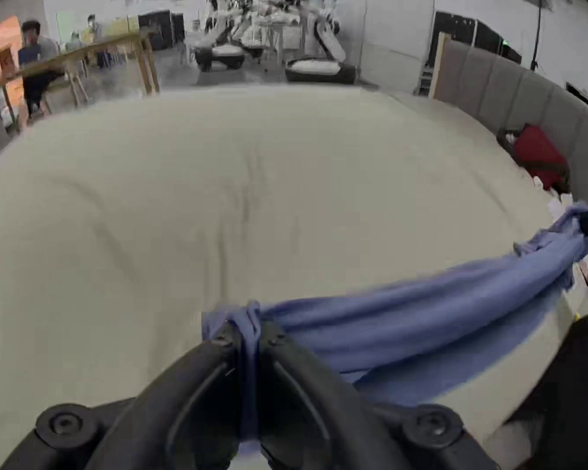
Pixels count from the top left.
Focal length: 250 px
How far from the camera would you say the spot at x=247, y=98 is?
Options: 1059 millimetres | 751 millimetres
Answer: 751 millimetres
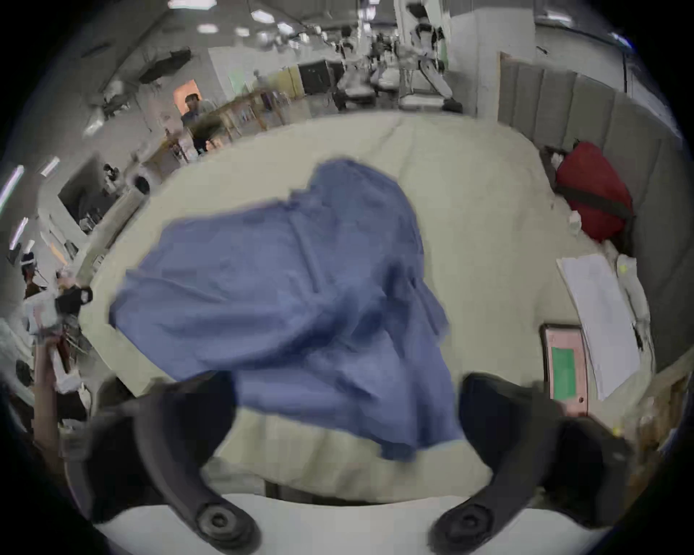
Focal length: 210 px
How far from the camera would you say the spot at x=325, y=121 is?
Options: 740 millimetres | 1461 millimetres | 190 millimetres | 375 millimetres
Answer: 740 millimetres
